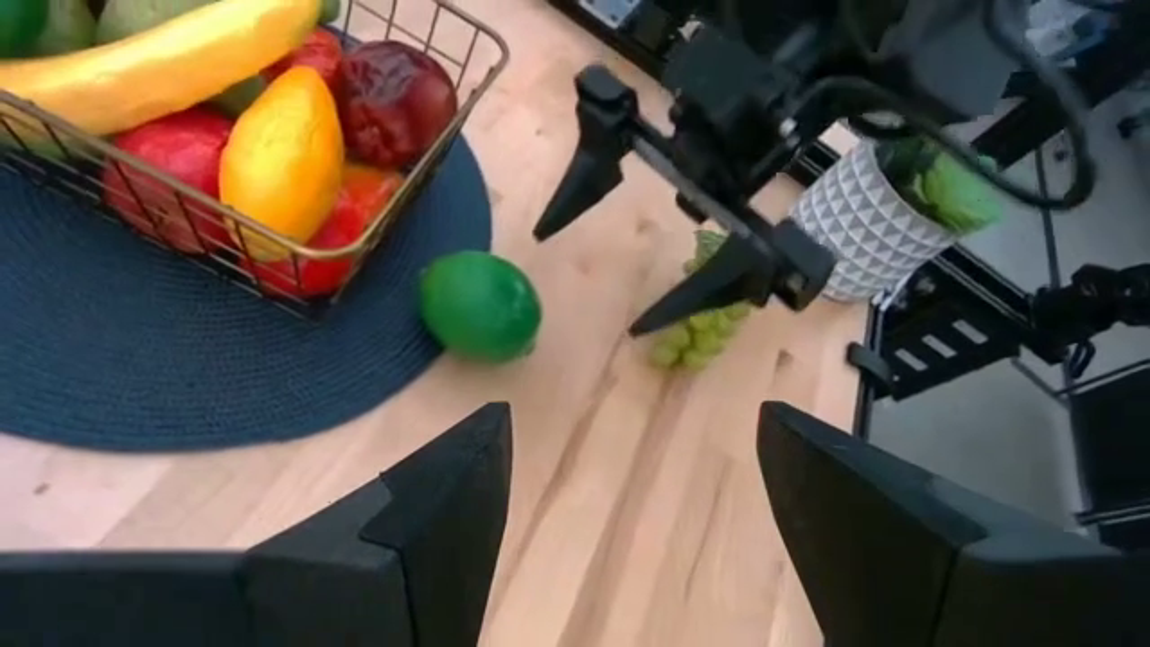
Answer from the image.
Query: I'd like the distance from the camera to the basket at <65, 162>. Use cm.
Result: Depth: 29.2 cm.
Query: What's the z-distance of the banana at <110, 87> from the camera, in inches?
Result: 10.9 in or so.
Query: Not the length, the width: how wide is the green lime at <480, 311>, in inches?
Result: Somewhere near 2.9 in.
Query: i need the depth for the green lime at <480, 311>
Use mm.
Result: Looks like 355 mm.
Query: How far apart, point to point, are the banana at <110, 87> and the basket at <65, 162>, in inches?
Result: Roughly 2.0 in.
